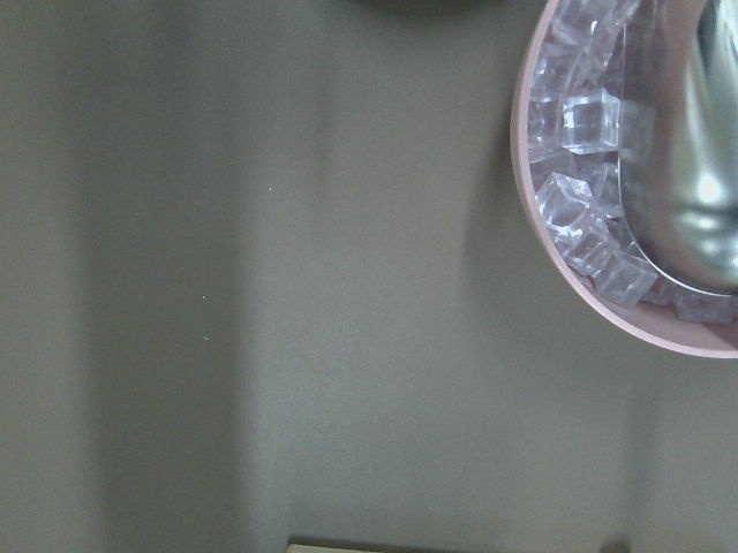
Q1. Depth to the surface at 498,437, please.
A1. 33.8 cm.

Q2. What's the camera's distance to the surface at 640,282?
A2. 24.2 cm.

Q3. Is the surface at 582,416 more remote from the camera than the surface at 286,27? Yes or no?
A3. Yes.

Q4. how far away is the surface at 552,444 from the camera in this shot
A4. 34.1 cm.

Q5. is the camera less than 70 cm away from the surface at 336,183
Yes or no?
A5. Yes.

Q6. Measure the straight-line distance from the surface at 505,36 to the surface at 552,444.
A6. 24.7 cm.

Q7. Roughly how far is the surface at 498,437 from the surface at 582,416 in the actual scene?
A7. 5.5 cm.

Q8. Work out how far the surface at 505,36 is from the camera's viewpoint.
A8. 29.0 cm.

